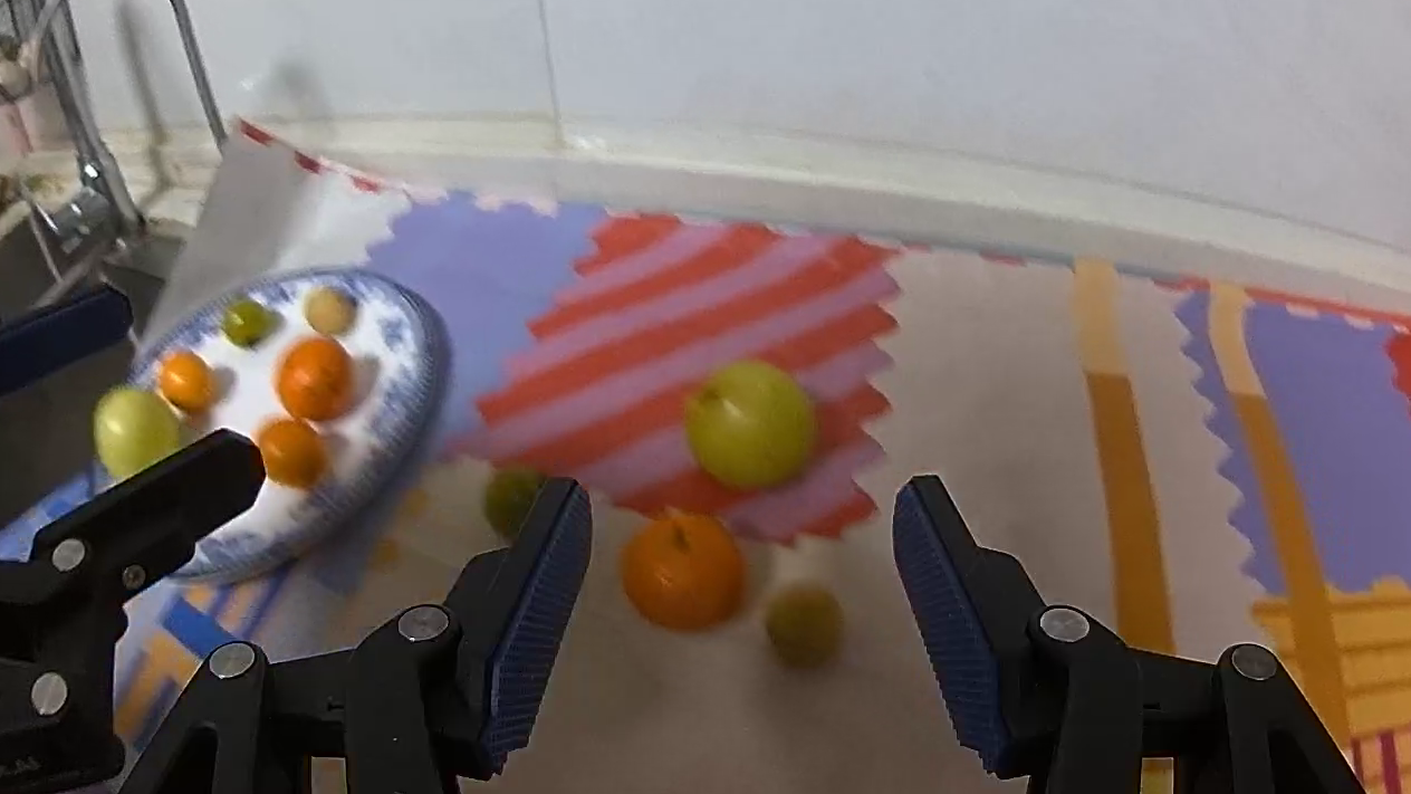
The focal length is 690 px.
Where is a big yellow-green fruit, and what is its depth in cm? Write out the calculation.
Location: (749, 426)
Endpoints: (704, 383), (802, 473)
Size in the image = √((802 − 704)² + (473 − 383)²) = 133 px
True size ≈ 5.0 cm
Depth = focal length × true size / size in the image = 690 × 5.0 / 133 = 25.9 cm
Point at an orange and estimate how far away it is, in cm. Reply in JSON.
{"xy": [683, 565], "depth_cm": 20.4}
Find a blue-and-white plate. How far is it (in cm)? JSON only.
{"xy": [404, 398], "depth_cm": 28.8}
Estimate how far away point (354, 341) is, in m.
0.329
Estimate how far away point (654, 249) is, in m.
0.391
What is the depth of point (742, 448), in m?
0.241
